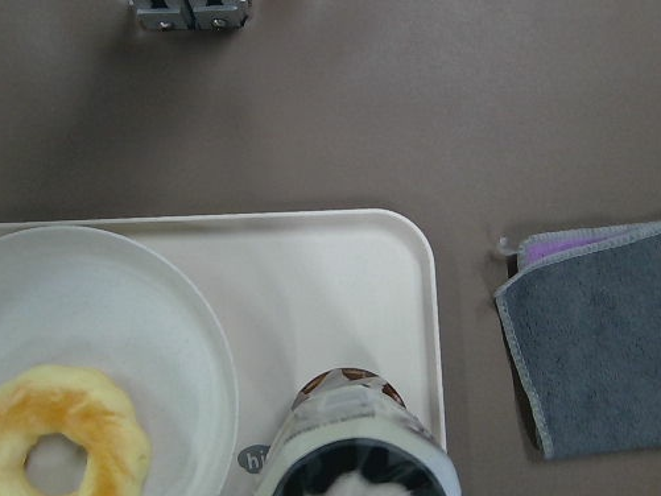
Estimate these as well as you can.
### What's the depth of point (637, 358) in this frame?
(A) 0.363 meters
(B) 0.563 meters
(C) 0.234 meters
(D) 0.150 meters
A

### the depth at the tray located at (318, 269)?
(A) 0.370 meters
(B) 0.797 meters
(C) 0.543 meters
A

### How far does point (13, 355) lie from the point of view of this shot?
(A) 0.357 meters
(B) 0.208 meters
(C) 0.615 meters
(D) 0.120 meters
A

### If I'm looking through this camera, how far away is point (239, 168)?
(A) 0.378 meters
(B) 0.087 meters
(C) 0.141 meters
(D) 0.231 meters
A

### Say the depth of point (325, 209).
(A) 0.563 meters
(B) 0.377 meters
B

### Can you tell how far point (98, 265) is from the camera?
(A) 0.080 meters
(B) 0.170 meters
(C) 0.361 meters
C

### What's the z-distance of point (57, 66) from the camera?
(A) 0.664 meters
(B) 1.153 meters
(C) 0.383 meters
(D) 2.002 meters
C

